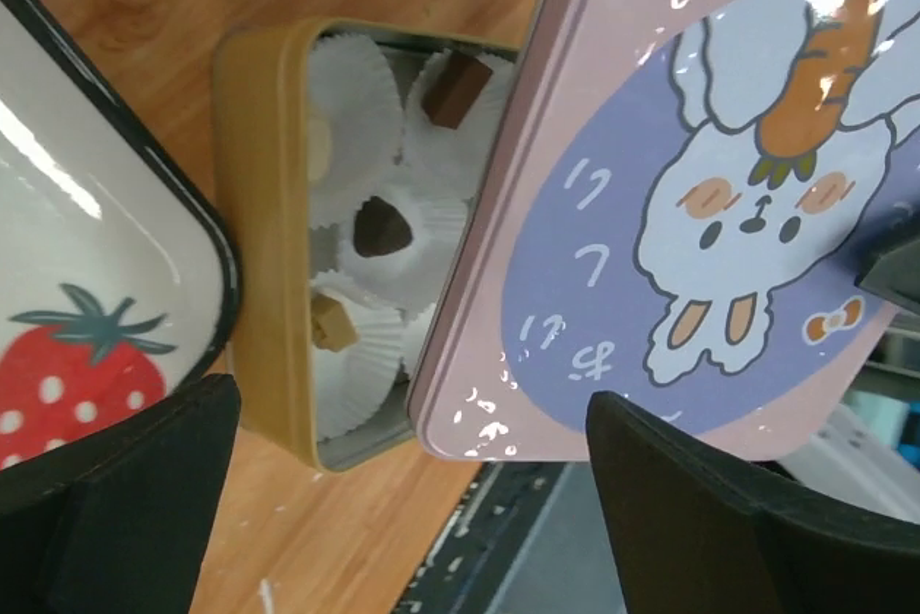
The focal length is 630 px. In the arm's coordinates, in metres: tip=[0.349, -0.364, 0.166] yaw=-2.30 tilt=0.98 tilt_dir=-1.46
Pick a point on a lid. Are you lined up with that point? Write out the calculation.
Lid: at (763, 98)
Going straight down, the gripper lands at: (158, 300)
Offset right in the image ~ 0.095 m
Offset up in the image ~ 0.071 m
Image right, in the arm's axes = (cos(yaw), sin(yaw)) = (cos(-2.30), sin(-2.30)) = (-0.666, -0.746)
Image up, in the arm's axes = (-sin(yaw), cos(yaw)) = (0.746, -0.666)
Move = offset right * image right + offset up * image up = 0.095 * (-0.666, -0.746) + 0.071 * (0.746, -0.666) = (-0.010, -0.118) m
Target = tip + move = (0.349, -0.364) + (-0.010, -0.118) = (0.339, -0.482) m
Length of the move = sqrt((-0.010)**2 + (-0.118)**2) = 0.118 m
Lined up (within 0.02 m)? 0.118 >= 0.02, so no
